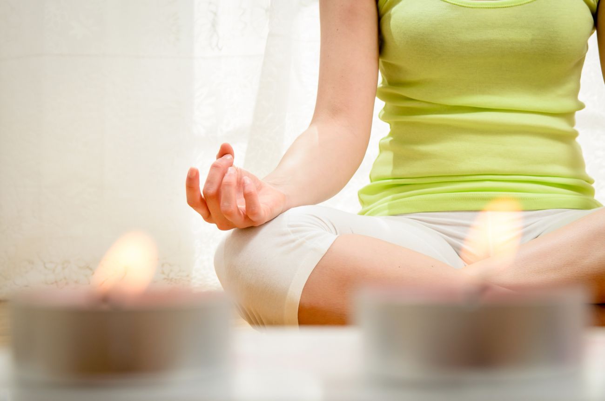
Query: What's the camera's distance to the surface at (180,324)?
Result: roughly 18.2 cm
Query: What's the camera's distance to the blurred foreground candle located at (470,335)?
Result: roughly 18.0 cm
Query: What's the camera's distance to the surface at (549,343)?
Result: roughly 18.2 cm
Query: What's the camera's distance to the surface at (140,340)?
Result: roughly 18.0 cm
